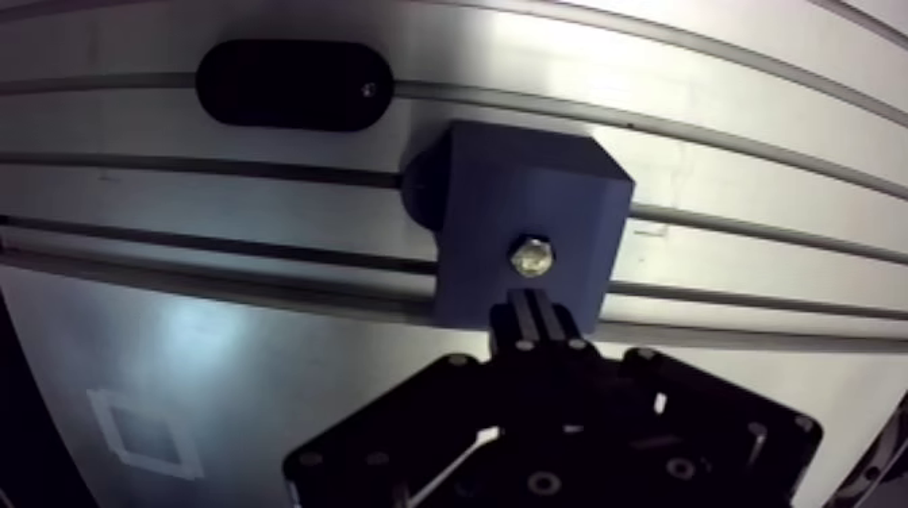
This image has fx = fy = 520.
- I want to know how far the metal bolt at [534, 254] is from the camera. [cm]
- roughly 20.7 cm
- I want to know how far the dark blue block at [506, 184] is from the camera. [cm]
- roughly 19.6 cm
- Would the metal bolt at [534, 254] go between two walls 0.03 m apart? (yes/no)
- yes
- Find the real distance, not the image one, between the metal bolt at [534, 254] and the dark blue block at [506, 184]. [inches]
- roughly 1.2 in
